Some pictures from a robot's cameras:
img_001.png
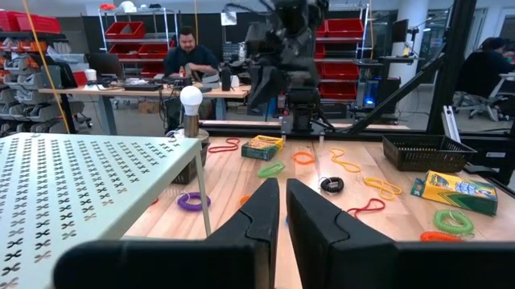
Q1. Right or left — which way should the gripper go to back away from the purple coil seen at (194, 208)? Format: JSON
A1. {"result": "right"}

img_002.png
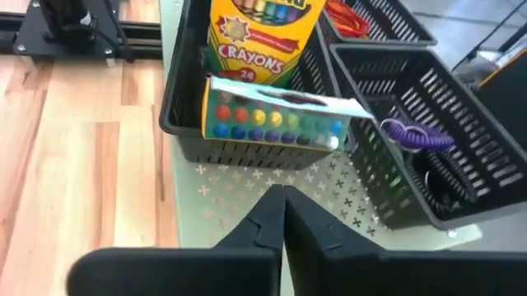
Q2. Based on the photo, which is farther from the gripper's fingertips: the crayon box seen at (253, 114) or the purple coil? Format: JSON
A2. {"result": "purple coil"}

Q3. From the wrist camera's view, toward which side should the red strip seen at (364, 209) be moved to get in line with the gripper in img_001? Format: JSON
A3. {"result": "left"}

